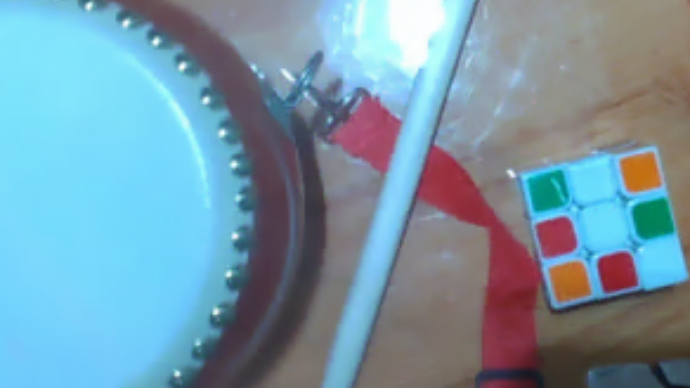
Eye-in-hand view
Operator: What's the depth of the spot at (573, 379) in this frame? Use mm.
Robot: 466
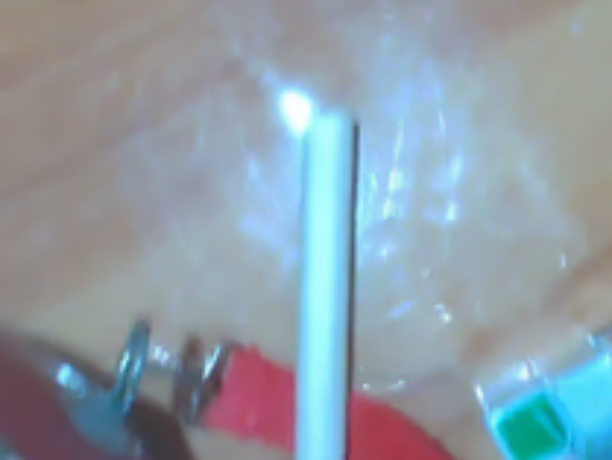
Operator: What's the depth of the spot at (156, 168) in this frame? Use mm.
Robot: 398
